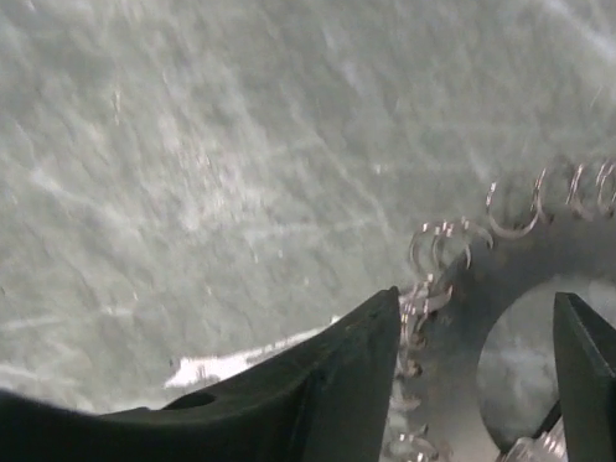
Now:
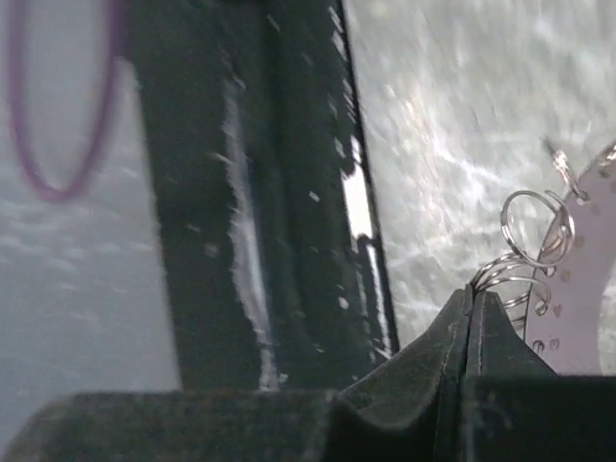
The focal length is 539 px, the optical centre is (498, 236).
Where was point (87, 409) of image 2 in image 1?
on the gripper
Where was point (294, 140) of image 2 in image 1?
out of view
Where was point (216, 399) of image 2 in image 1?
on the gripper
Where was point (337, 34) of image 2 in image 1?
out of view
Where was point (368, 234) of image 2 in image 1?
out of view
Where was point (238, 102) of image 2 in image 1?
out of view
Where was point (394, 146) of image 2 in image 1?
out of view
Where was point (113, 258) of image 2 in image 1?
out of view
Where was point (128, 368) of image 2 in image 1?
out of view
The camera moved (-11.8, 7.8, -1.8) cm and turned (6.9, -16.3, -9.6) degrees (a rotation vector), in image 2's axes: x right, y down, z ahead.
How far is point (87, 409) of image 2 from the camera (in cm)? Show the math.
Same point in image 1: it moves with the camera, so can't triangulate
Depth ~ 3.3 cm
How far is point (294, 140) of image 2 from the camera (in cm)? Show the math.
Same point in image 1: out of view, so can't triangulate
Depth ~ 26.5 cm
